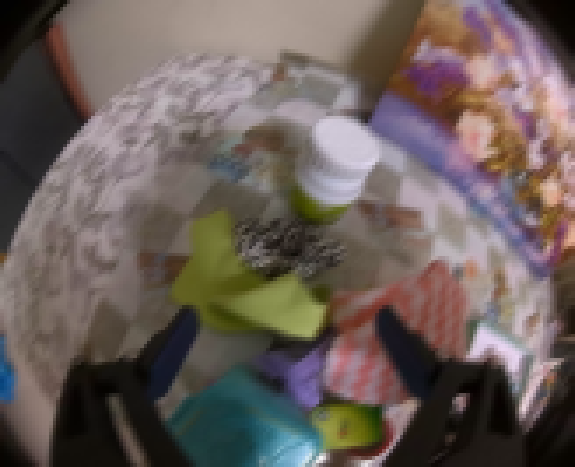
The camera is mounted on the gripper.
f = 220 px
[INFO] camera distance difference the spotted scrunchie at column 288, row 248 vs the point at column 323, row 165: 1.9 inches
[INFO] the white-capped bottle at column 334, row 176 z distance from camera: 5.4 inches
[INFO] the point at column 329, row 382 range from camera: 5.4 inches
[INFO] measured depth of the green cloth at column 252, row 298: 6.0 inches
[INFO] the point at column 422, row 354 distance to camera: 2.7 inches
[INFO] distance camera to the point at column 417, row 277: 5.5 inches
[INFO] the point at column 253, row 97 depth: 10.8 inches
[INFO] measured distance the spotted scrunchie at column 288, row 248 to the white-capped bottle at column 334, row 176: 2.8 inches
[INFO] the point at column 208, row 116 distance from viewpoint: 10.0 inches
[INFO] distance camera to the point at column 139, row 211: 8.0 inches
